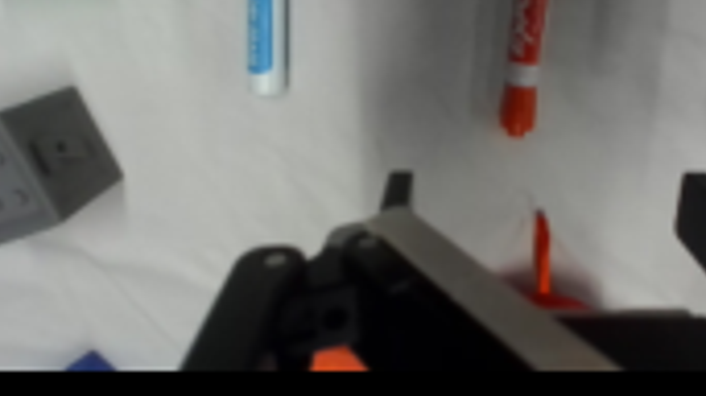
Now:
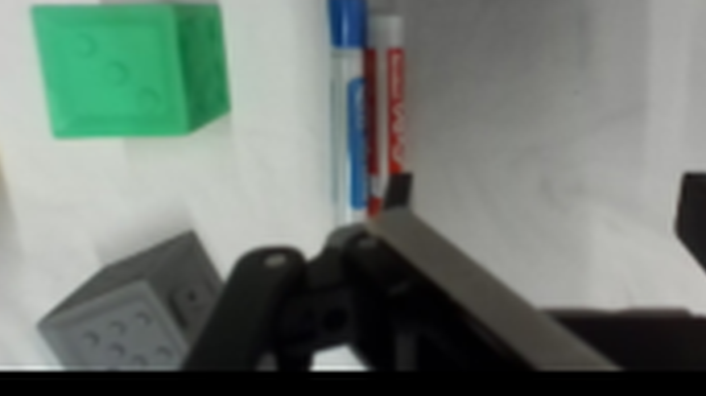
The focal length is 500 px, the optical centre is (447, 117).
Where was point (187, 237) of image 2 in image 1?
[66, 93]
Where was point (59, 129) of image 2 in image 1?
out of view
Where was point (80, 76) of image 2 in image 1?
out of view
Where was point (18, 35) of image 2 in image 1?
out of view
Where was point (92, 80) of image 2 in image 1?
out of view
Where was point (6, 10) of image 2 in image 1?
out of view
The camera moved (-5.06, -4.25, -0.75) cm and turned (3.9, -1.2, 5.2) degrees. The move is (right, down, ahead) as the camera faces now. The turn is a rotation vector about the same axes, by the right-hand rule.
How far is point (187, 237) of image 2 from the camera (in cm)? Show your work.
Match in image 1: (66, 93)
Lens distortion: small
Corrected for the turn = (66, 93) rotated by (-3.9, 1.2, -5.2) degrees = (83, 161)
Parallax in x = 83 - 187 = -104 px
Pixels from centre = 83 - 447 = -364 px
Depth = (focal length * move right - pixels from centre * move ahead) / parallax = (500 * (-5.06) - (-364) * (-0.75)) / (-104) = (-2530 - 273) / (-104) = -2803 / (-104) = 27.0 cm
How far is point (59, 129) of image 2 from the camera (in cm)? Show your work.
Match in image 1: out of view, so can't triangulate
Depth: about 21.0 cm
